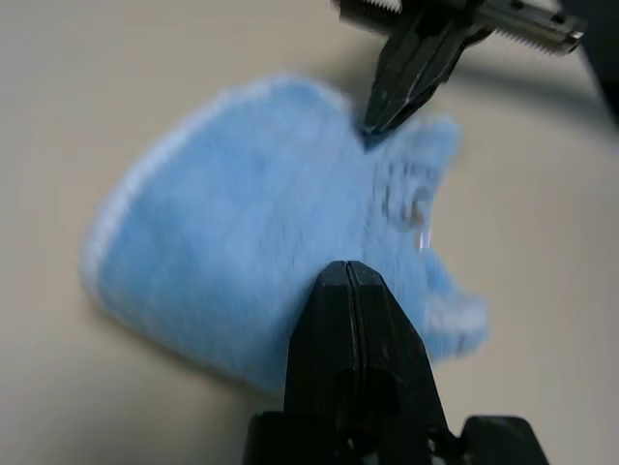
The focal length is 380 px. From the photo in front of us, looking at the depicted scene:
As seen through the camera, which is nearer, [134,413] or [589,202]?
[134,413]

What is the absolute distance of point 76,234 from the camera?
0.173 meters

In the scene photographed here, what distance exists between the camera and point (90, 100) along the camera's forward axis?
9.08 inches

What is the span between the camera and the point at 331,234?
142 millimetres

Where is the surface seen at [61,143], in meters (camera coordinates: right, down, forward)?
(-0.134, -0.049, 0.205)

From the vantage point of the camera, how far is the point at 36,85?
0.232 m

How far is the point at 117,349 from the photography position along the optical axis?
0.146 m

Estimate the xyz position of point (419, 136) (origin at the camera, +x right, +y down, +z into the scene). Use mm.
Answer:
(57, -51, 199)

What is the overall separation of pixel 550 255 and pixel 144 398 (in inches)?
8.31

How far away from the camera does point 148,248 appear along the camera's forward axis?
4.83 inches

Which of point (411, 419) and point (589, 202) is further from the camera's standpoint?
point (589, 202)

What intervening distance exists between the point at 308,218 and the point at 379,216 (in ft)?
0.105

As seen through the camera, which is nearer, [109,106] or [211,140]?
[211,140]

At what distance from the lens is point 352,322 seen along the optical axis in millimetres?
91

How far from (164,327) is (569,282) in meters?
0.199

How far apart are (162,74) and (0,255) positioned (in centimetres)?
15.4

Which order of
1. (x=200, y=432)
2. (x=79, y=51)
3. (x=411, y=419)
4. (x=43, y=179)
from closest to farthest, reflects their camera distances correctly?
1. (x=411, y=419)
2. (x=200, y=432)
3. (x=43, y=179)
4. (x=79, y=51)

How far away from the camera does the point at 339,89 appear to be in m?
0.276

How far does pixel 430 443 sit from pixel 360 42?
33.2cm

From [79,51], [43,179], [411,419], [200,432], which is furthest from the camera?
[79,51]

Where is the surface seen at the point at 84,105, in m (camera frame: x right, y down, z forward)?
(-0.135, -0.077, 0.227)

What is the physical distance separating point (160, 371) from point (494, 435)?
0.396 feet

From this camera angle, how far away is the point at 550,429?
153mm
